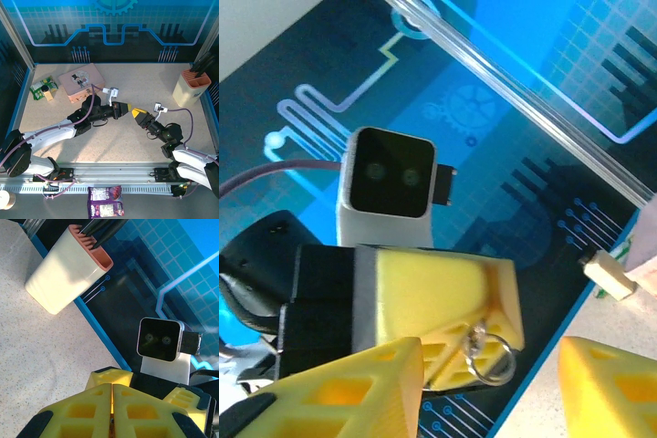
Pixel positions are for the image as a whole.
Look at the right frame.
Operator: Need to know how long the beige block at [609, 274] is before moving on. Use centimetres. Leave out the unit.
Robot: 9.5
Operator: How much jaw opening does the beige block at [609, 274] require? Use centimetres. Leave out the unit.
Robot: 5.3
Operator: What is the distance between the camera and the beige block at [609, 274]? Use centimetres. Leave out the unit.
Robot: 60.8
